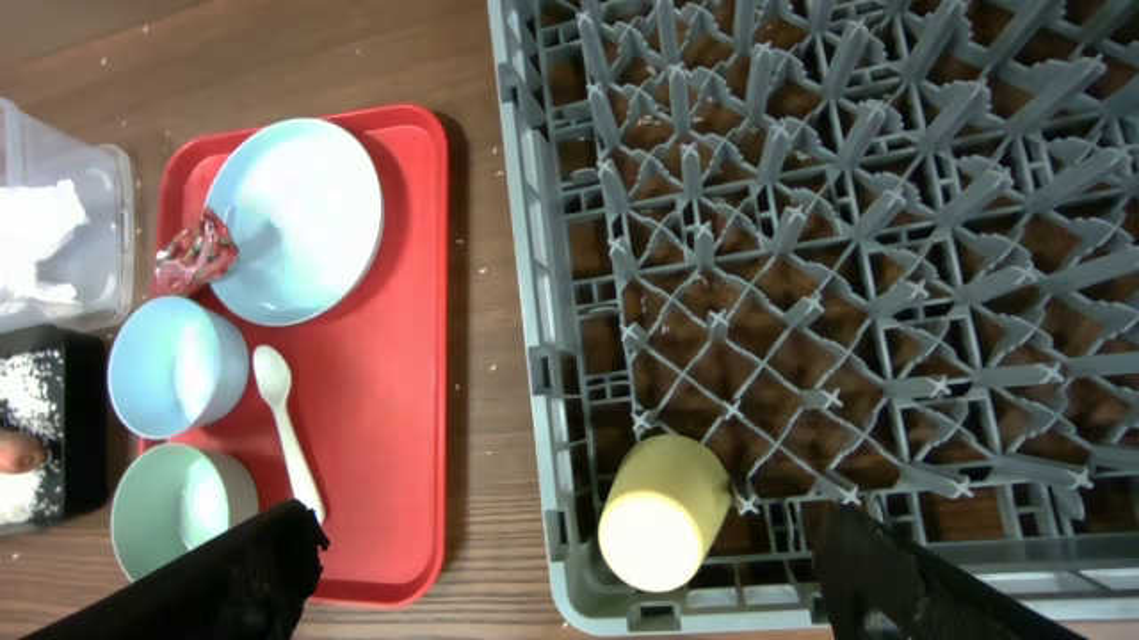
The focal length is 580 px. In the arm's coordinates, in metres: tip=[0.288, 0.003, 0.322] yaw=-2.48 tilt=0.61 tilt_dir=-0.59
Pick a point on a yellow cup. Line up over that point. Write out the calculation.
Yellow cup: pixel (670, 496)
Going straight down, the gripper lands at: (660, 437)
Gap right in the image ~ 0.008 m
Gap up in the image ~ -0.028 m
Image right, in the arm's axes = (cos(yaw), sin(yaw)) = (cos(-2.48), sin(-2.48)) = (-0.789, -0.614)
Image up, in the arm's axes = (-sin(yaw), cos(yaw)) = (0.614, -0.789)
Move = gap right * image right + gap up * image up = 0.008 * (-0.789, -0.614) + (-0.028) * (0.614, -0.789) = (-0.024, 0.017) m
Target = tip + move = (0.288, 0.003) + (-0.024, 0.017) = (0.264, 0.020) m
Distance to move = sqrt((-0.024)**2 + 0.017**2) = 0.029 m
Lined up before moving (within 0.02 m)? 0.029 >= 0.02, so no
